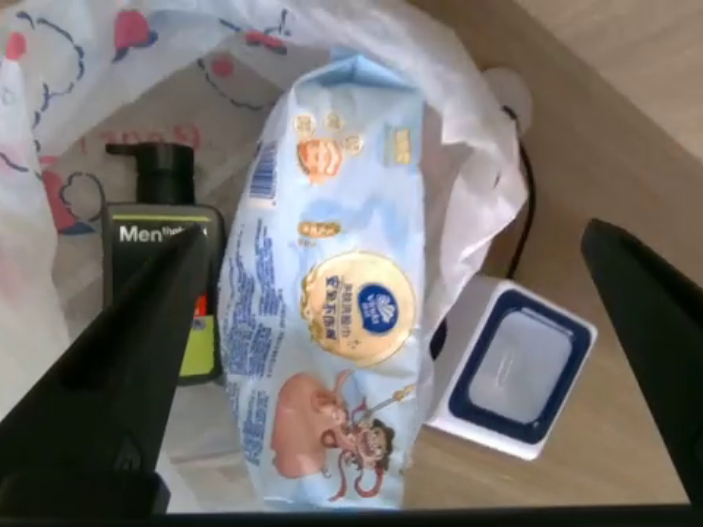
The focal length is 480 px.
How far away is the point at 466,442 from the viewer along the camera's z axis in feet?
1.180

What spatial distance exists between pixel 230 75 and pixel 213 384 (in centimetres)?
18.4

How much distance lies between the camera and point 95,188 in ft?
0.857

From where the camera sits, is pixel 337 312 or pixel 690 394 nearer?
pixel 690 394

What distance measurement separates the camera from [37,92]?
0.202 m

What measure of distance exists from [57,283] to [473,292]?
0.238 metres

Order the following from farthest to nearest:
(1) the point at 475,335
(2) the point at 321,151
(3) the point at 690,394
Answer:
(1) the point at 475,335
(2) the point at 321,151
(3) the point at 690,394

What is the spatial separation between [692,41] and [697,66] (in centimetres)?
2.5

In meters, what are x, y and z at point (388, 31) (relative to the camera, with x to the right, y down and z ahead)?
(0.017, -0.107, 0.220)

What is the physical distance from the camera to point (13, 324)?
216 millimetres

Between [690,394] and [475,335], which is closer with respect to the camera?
[690,394]

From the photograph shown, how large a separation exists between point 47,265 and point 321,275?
133mm

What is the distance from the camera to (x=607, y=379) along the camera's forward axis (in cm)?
39.9

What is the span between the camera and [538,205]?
0.369 metres

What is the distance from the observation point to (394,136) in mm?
223

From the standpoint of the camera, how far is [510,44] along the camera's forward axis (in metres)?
0.356

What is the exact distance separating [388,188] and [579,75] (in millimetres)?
244

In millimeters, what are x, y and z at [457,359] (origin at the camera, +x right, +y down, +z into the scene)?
(63, 57, 288)

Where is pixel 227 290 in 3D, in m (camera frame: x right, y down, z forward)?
(-0.064, 0.014, 0.250)

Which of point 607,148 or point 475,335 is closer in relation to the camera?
point 475,335

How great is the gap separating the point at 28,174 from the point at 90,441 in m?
0.190

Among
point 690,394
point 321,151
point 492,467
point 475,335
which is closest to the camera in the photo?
point 690,394

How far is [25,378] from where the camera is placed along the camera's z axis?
0.218m
